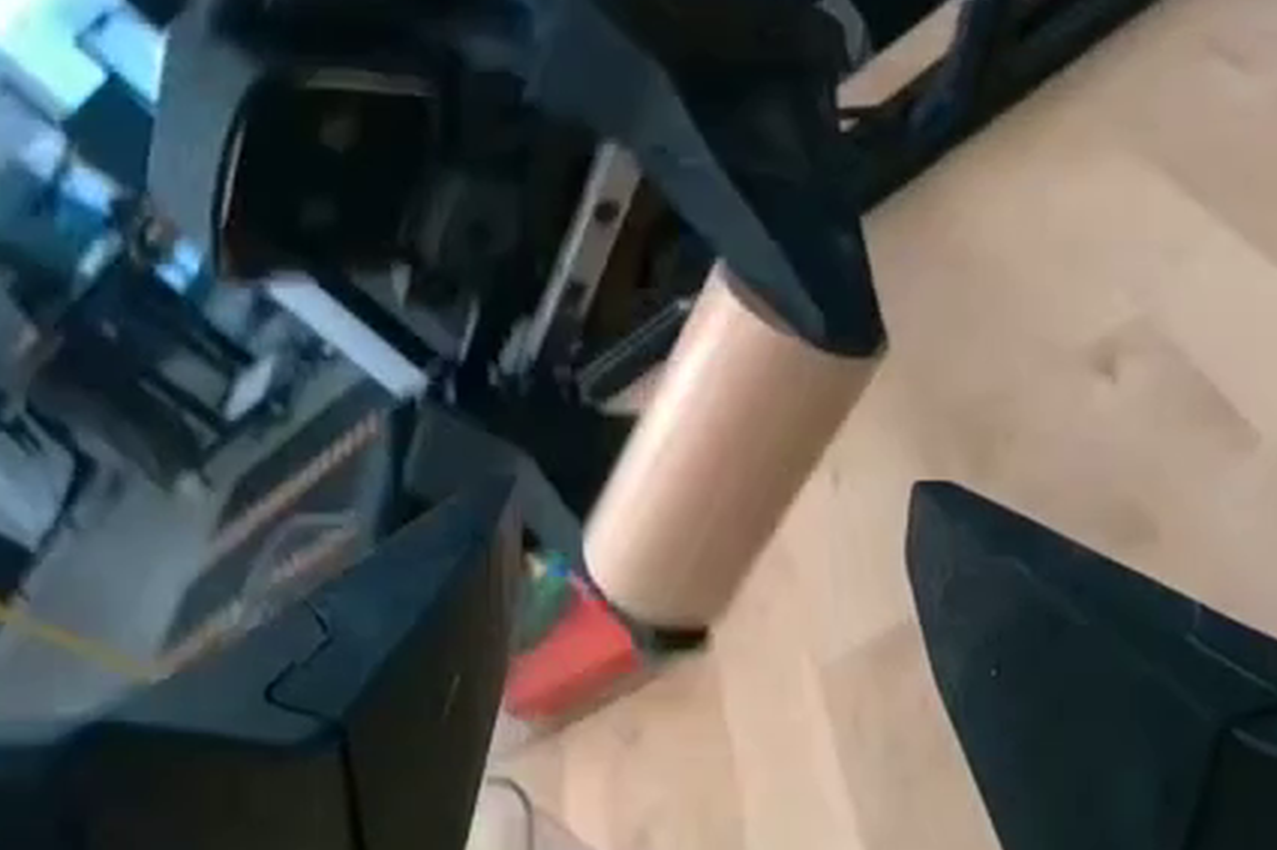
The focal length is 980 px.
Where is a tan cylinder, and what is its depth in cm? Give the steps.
Pixel: (755, 394)
Endpoints: (640, 424), (787, 506)
Apparent span = sqrt((787 - 640)^2 + (506 - 424)^2) = 168 px
Real span ≈ 2.7 cm
Distance = focal length * real span / apparent span = 980 * 2.7 / 168 = 15.8 cm
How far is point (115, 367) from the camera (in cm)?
416.6
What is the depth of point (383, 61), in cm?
19.3
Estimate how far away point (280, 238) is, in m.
0.204
